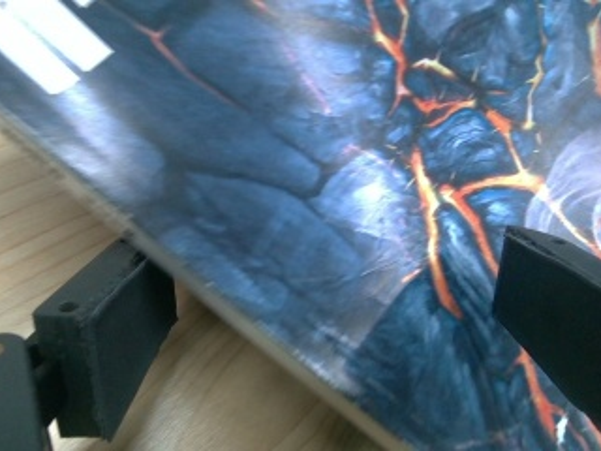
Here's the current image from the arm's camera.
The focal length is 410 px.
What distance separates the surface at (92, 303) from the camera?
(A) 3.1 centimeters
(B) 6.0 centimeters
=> B
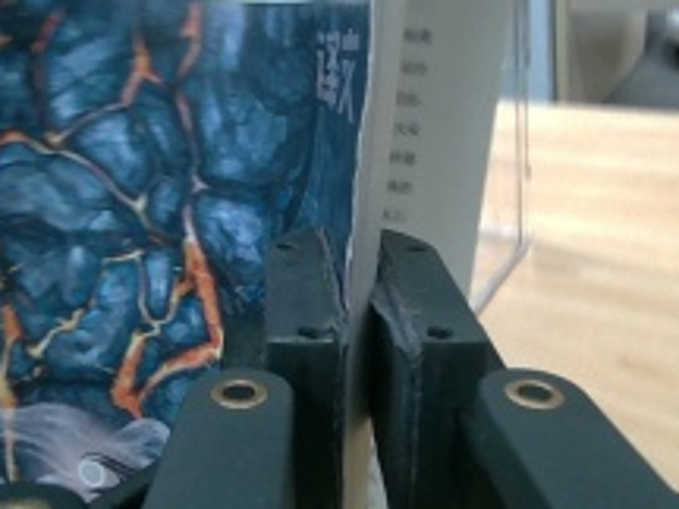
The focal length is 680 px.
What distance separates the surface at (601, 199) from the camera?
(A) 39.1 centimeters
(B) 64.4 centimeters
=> A
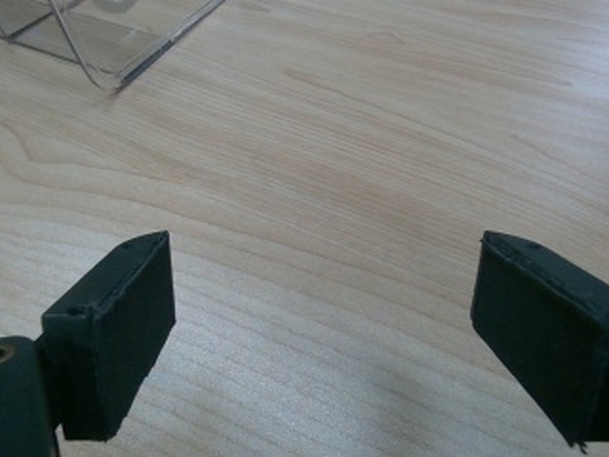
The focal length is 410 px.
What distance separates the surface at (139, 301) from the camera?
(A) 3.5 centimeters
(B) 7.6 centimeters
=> B
